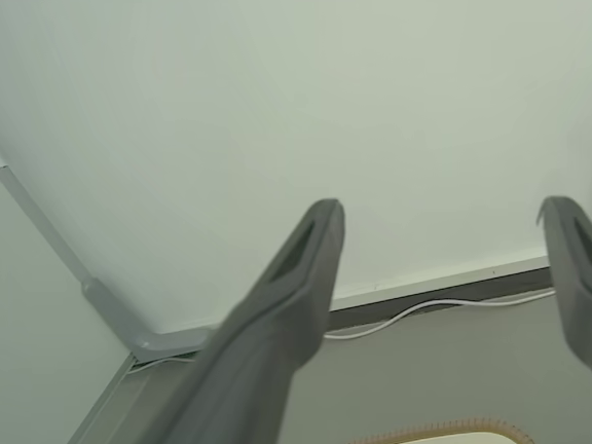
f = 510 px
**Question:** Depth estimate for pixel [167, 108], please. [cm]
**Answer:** 73.7cm

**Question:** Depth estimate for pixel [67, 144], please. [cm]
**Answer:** 81.1cm

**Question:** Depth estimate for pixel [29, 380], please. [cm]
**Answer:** 81.8cm

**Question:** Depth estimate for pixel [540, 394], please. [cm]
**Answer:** 59.4cm

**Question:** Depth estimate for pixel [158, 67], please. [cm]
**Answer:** 70.6cm

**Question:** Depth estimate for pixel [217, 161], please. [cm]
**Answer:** 76.5cm

